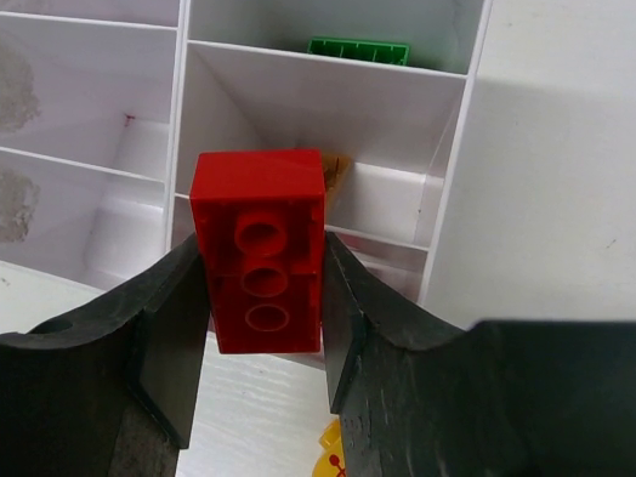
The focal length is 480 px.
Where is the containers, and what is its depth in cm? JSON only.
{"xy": [188, 54], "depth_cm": 16.4}
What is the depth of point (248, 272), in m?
0.131
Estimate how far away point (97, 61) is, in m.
0.211
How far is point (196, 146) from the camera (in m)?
0.184
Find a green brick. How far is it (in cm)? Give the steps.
Location: (358, 50)
Edge pixels: (309, 45), (408, 55)
Apparent size = √((408 - 309)² + (55 - 45)²) = 100 px
Physical size ≈ 4.7 cm
Distance from the camera = focal length · physical size / apparent size = 480 · 4.7 / 100 = 22.6 cm
